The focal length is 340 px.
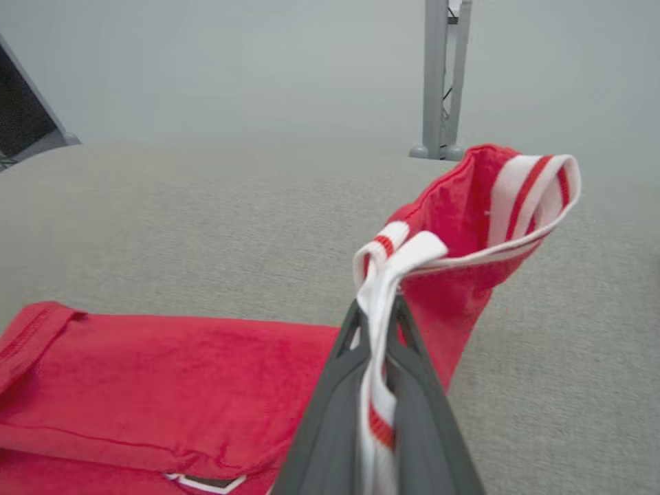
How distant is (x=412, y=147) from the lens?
2.278 feet

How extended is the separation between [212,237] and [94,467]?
0.619 ft

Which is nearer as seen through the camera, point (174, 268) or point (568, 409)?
point (568, 409)

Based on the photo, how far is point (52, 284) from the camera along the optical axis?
31.3 centimetres

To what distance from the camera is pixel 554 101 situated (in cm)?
54.5

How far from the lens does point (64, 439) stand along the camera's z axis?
193 mm

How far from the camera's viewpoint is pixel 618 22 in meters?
0.449

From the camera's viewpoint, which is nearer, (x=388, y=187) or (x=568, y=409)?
(x=568, y=409)

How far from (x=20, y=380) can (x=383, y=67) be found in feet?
2.078

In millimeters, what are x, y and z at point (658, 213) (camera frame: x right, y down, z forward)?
(297, -33, 271)

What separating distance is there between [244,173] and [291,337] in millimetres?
257

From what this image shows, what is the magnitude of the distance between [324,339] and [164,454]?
103 millimetres

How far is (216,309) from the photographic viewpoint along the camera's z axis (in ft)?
0.844

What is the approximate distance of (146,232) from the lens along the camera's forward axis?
348 millimetres

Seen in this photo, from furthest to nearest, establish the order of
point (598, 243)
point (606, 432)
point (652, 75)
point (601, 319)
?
point (652, 75), point (598, 243), point (601, 319), point (606, 432)

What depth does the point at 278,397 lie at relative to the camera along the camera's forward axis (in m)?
0.195

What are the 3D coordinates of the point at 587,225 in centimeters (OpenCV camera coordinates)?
(22.2, -2.0, 27.0)

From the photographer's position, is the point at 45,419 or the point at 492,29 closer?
the point at 45,419

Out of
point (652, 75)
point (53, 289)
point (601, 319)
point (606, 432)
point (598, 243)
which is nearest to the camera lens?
point (606, 432)

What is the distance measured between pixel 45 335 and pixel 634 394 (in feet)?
1.212

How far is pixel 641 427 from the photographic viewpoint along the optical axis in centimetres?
15.2

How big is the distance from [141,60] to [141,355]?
790mm

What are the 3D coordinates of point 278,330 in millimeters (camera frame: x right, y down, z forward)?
(-34, 54, 222)
